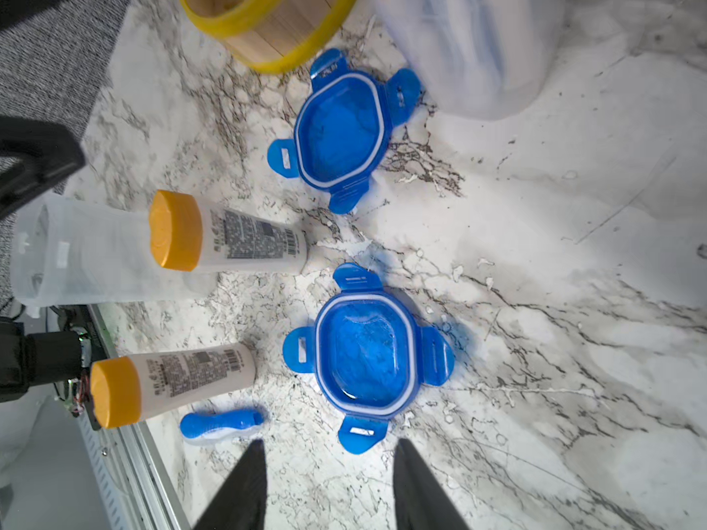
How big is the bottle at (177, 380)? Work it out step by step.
Real size ≈ 11.7 cm
Opposite edges: (92, 397), (254, 365)
Apparent size = √((254 − 92)² + (397 − 365)²) = 165 px
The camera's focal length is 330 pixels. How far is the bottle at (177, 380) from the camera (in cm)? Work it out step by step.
Distance from the camera = focal length × real size ÷ apparent size = 330 × 11.7 ÷ 165 = 23.4 cm
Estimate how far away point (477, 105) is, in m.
0.19
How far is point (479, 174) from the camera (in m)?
0.21
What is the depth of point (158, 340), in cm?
38.6
